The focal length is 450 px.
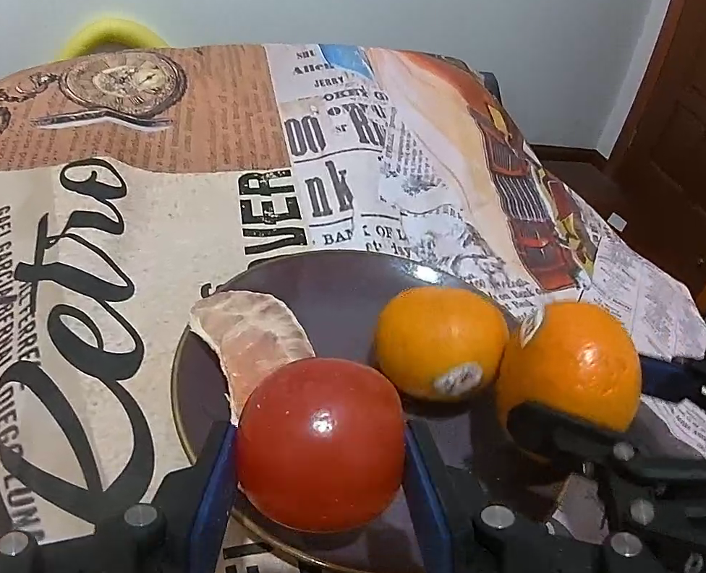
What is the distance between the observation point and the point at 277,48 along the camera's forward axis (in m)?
0.462

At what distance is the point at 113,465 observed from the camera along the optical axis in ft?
0.508

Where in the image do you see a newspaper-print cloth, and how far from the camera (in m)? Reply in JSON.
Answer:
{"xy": [68, 287], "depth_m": 0.211}

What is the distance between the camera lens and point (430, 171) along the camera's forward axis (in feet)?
1.152

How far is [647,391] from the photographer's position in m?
0.163

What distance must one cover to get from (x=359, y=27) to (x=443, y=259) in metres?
1.125

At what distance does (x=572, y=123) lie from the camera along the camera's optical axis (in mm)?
1764

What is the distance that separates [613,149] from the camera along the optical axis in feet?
6.029

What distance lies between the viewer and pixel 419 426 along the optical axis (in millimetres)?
110

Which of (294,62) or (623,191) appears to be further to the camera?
(623,191)

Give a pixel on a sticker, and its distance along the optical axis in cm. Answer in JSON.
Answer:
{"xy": [458, 379], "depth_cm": 18.2}

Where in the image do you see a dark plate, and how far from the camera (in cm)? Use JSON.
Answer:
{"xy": [321, 279], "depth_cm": 24.9}

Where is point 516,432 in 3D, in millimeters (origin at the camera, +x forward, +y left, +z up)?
(145, -59, -51)

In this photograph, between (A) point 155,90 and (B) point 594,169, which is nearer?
(A) point 155,90

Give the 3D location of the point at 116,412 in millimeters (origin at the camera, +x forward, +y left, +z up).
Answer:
(174, 107, -56)

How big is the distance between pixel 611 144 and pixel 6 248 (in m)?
2.310

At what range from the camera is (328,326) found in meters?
0.227

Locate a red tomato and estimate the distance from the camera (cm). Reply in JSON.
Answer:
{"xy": [321, 442], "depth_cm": 9.8}

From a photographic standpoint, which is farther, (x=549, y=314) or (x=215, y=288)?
(x=215, y=288)

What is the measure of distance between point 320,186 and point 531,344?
8.51 inches

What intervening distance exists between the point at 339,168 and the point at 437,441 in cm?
22.3
